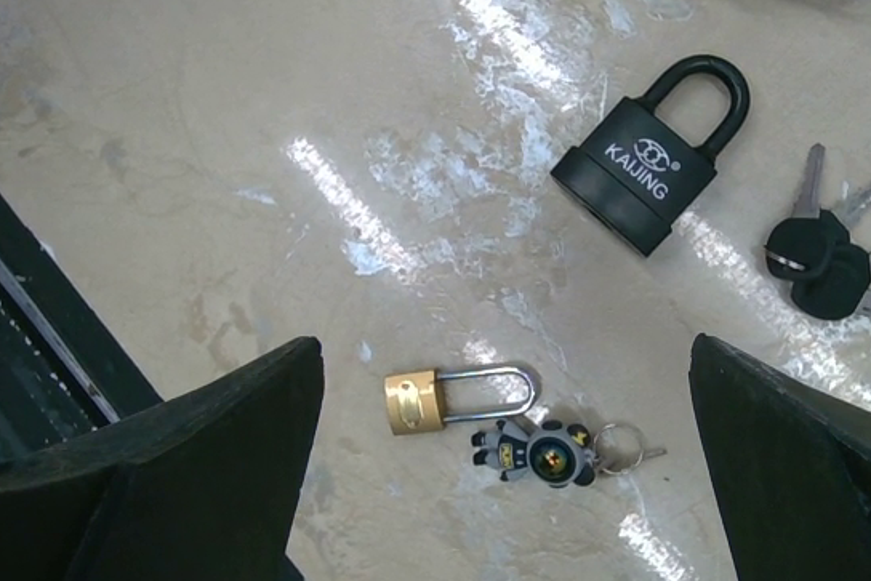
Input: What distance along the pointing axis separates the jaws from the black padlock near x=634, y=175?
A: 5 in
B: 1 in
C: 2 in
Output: A: 5 in
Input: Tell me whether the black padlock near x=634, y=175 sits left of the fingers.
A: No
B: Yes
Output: A: No
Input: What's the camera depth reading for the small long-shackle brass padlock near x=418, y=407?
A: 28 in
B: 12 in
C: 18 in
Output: B: 12 in
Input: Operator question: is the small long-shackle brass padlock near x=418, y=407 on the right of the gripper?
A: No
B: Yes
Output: A: No
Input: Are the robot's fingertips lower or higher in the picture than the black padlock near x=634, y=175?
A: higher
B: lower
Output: B: lower
